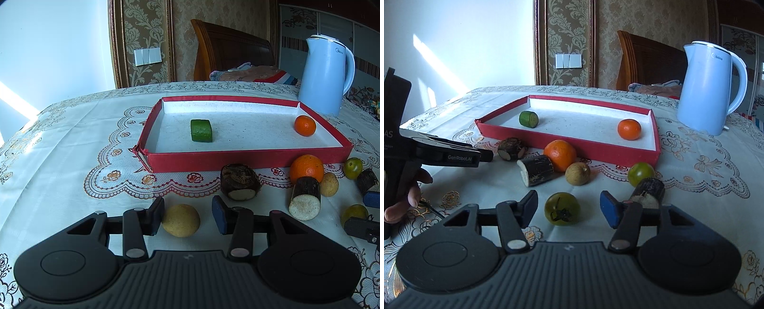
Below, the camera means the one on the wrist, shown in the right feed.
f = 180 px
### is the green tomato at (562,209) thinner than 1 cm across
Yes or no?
No.

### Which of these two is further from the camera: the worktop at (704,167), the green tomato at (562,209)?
The worktop.

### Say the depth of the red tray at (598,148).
23.9 cm.

